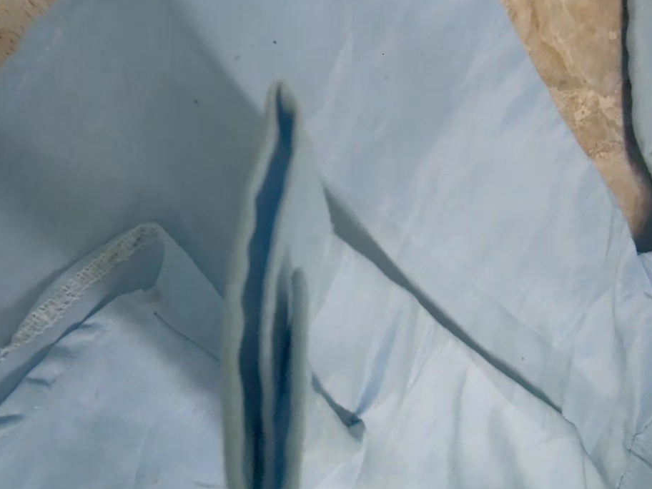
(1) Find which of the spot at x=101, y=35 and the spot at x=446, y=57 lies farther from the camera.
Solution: spot at x=446, y=57
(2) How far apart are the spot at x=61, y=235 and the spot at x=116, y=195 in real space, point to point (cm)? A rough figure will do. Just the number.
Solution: 2
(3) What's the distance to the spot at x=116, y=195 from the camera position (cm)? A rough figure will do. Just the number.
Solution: 16
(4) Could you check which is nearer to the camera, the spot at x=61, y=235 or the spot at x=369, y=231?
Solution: spot at x=61, y=235
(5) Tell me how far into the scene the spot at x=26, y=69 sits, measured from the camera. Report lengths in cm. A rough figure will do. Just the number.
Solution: 15
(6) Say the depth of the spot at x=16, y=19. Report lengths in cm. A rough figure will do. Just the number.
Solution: 15
